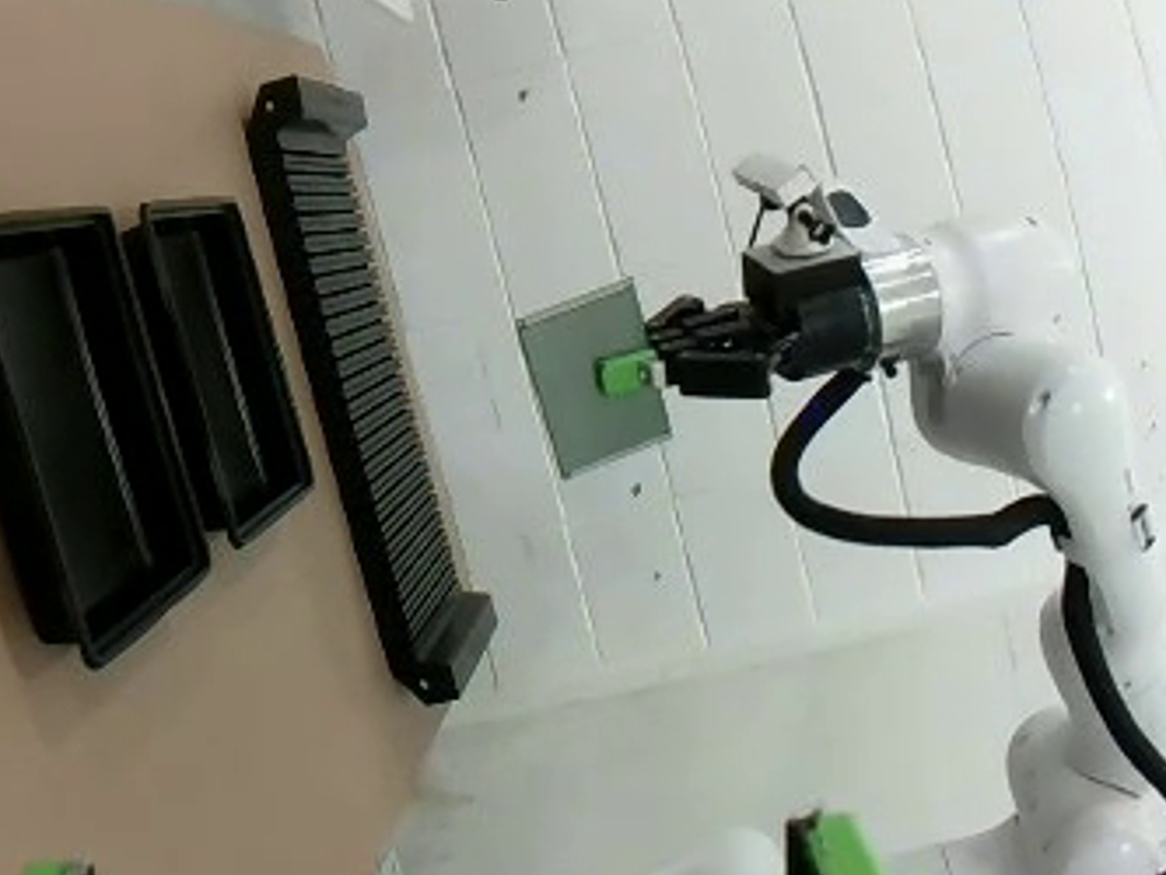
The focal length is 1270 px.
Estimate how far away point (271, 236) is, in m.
0.873
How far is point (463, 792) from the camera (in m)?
2.179
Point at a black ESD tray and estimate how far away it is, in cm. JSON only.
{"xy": [40, 316], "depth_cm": 55.1}
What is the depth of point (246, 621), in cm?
71.2
